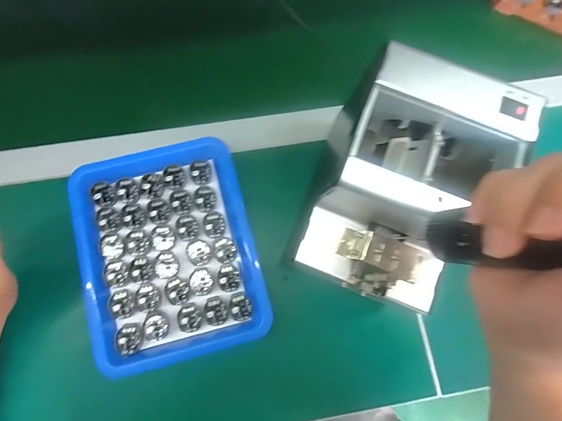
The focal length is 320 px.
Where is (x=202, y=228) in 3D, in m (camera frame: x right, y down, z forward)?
(-0.085, 0.020, 0.340)

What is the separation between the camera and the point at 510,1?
0.479 m

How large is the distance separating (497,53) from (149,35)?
1.804 feet

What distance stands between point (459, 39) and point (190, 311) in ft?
1.957

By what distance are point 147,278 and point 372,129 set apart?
0.267 metres

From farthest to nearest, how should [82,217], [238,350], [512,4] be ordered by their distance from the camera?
[512,4] → [238,350] → [82,217]

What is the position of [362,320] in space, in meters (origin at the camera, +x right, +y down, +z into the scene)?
(0.085, 0.119, 0.358)

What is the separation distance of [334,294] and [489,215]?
0.736 feet

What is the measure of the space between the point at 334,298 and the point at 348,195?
0.132 meters

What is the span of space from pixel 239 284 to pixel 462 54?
539 millimetres

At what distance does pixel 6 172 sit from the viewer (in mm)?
361

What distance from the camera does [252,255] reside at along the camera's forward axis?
1.103ft

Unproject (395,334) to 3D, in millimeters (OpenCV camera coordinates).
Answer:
(120, 131, 357)

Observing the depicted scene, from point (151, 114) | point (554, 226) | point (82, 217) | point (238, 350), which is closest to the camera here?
point (554, 226)

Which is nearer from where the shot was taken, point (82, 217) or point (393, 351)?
point (82, 217)

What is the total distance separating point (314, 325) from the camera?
1.185 ft

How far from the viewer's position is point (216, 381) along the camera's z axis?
0.338 m

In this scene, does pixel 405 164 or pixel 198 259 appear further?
pixel 198 259

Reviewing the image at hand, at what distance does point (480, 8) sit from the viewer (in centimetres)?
53.0

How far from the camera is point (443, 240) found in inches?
7.69

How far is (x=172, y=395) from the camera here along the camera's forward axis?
332 mm

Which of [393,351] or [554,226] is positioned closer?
[554,226]

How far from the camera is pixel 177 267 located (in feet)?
1.082
